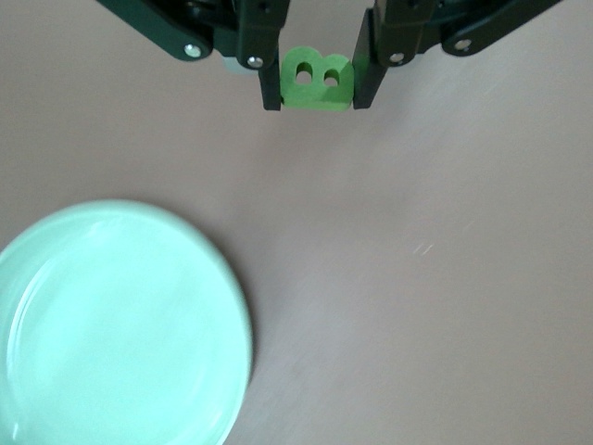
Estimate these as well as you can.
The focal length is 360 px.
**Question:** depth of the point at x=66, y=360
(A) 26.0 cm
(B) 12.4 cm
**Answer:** A

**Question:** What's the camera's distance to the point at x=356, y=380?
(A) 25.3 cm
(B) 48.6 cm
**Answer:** A

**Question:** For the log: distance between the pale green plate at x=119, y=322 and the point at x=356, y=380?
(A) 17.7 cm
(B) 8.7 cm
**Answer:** A

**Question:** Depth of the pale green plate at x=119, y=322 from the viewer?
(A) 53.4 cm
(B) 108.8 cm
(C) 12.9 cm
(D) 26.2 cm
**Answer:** D

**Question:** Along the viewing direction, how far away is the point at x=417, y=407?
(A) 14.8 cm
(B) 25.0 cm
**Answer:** B

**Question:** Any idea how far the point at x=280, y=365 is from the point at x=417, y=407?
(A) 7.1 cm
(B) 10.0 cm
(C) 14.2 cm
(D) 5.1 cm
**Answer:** B

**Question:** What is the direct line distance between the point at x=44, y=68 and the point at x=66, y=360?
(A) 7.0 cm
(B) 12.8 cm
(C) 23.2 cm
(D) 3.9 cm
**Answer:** C

